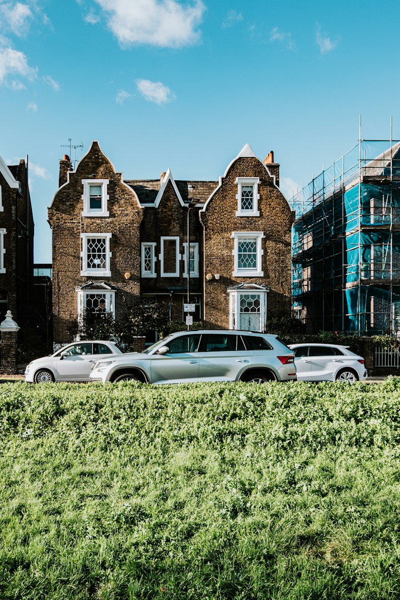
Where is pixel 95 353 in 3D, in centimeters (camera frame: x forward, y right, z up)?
(1752, -365, -184)

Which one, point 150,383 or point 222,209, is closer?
point 150,383

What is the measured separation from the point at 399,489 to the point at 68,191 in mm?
25384

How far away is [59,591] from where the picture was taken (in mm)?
3541

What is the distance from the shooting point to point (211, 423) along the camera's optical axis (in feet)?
25.2

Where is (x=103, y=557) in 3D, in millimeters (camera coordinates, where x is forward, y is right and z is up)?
(3960, -756, -2010)

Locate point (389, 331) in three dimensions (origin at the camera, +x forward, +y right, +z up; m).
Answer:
(25.20, 9.44, -1.58)

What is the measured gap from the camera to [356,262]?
28.0m

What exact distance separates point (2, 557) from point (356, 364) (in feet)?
48.0

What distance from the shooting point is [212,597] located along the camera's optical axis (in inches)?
135

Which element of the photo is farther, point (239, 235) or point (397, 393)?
point (239, 235)

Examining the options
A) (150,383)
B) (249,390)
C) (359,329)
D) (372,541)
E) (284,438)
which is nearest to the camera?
(372,541)

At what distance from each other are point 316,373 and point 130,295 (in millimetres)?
13217

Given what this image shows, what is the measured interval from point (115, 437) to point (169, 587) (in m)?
3.89

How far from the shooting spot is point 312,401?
8.52 meters

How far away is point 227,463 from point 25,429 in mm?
3282

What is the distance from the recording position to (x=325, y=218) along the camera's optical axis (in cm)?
3192

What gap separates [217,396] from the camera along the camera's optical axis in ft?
28.6

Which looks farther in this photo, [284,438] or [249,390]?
[249,390]

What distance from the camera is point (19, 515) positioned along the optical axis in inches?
187

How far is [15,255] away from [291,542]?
88.3 feet

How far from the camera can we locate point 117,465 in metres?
6.21

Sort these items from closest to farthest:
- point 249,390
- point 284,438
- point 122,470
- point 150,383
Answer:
1. point 122,470
2. point 284,438
3. point 249,390
4. point 150,383
